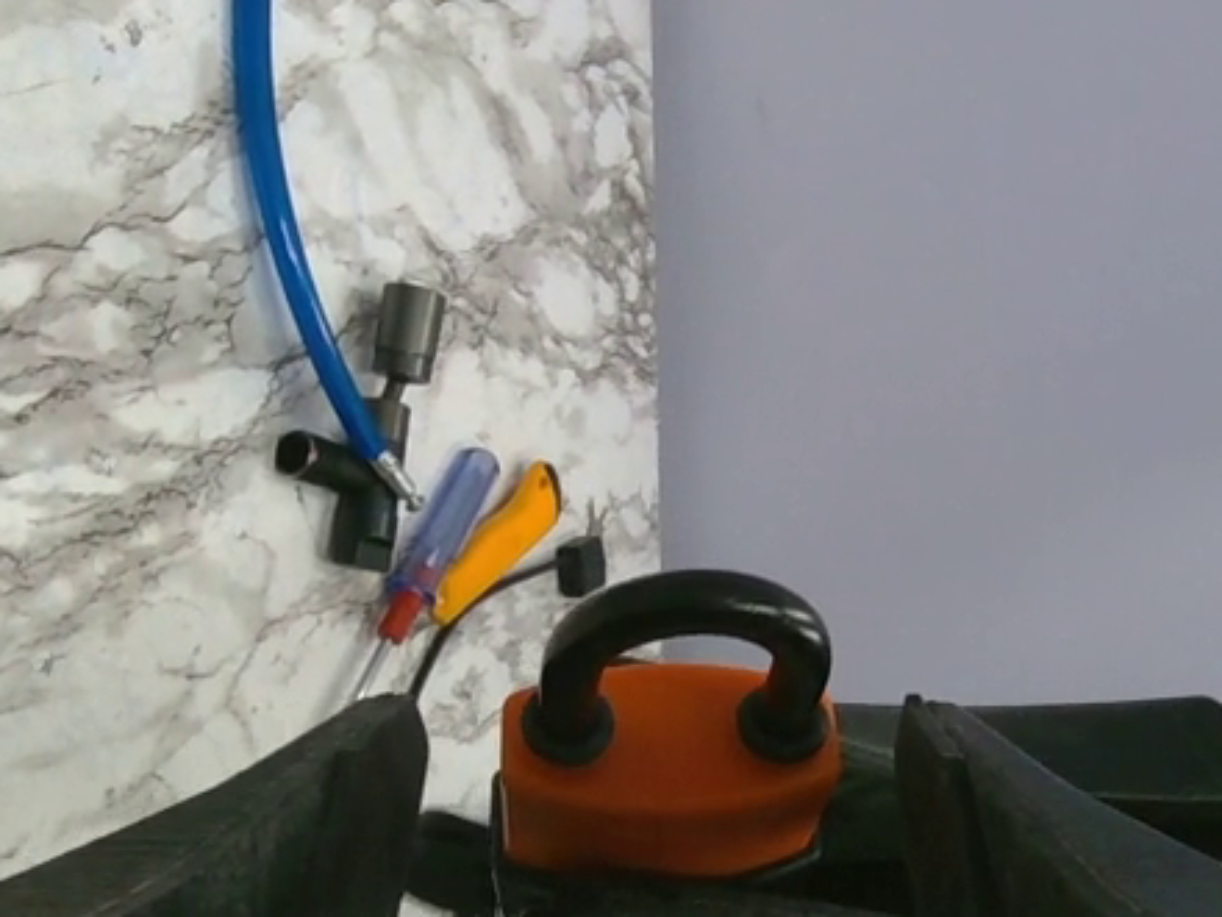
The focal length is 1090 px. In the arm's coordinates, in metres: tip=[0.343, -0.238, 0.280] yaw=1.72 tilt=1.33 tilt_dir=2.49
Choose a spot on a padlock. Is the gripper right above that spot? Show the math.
Padlock: at (692, 771)
Spot straight below the gripper: (657, 721)
Error right in the image ≈ -0.017 m, after correcting for the viewing angle (in raw pixels, the point is right of the landing spot)
Error up in the image ≈ -0.001 m
Image right, in the arm's axes = (cos(yaw), sin(yaw)) = (cos(1.72), sin(1.72)) = (-0.149, 0.989)
Image up, in the arm's axes = (-sin(yaw), cos(yaw)) = (-0.989, -0.149)
Move = error right * image right + error up * image up = -0.017 * (-0.149, 0.989) + (-0.001) * (-0.989, -0.149) = (0.004, -0.017) m
Goal = tip + move = (0.343, -0.238) + (0.004, -0.017) = (0.347, -0.255) m
Length of the move = sqrt(0.004^2 + (-0.017)^2) = 0.017 m
Lined up (within 0.02 m)? 0.017 < 0.02, so yes
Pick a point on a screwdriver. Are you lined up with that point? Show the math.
Screwdriver: at (440, 529)
Spot straight below the gripper: (657, 721)
Error right in the image ≈ 0.331 m, after correcting for the viewing angle (in raw pixels, the point is left of the landing spot)
Error up in the image ≈ -0.004 m
Image right, in the arm's axes = (cos(yaw), sin(yaw)) = (cos(1.72), sin(1.72)) = (-0.149, 0.989)
Image up, in the arm's axes = (-sin(yaw), cos(yaw)) = (-0.989, -0.149)
Move = error right * image right + error up * image up = 0.331 * (-0.149, 0.989) + (-0.004) * (-0.989, -0.149) = (-0.045, 0.328) m
Goal = tip + move = (0.343, -0.238) + (-0.045, 0.328) = (0.298, 0.090) m
Length of the move = sqrt((-0.045)^2 + 0.328^2) = 0.331 m
Lined up (within 0.02 m)? 0.331 >= 0.02, so no
